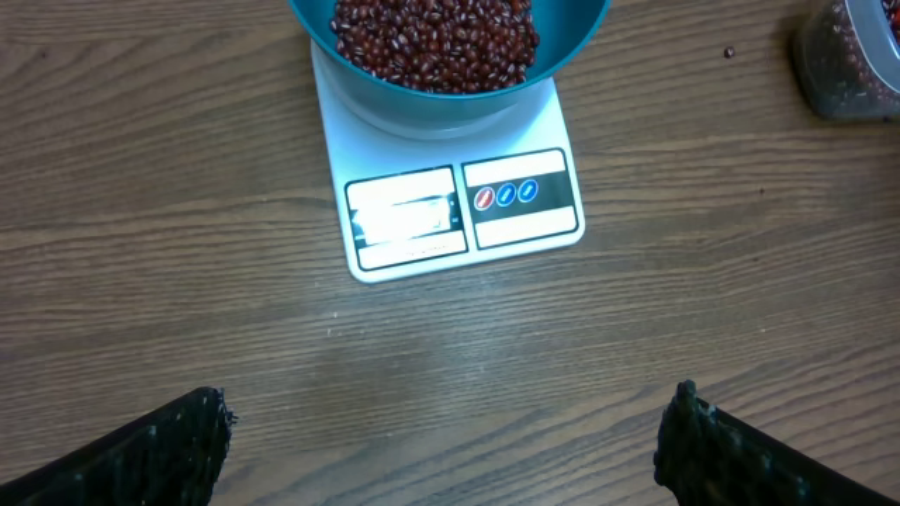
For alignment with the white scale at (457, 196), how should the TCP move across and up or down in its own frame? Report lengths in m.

right 0.004 metres, down 0.021 metres

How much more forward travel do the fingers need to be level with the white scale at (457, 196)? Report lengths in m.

~0.202 metres

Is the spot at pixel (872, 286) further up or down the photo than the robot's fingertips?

up

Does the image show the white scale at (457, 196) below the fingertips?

no

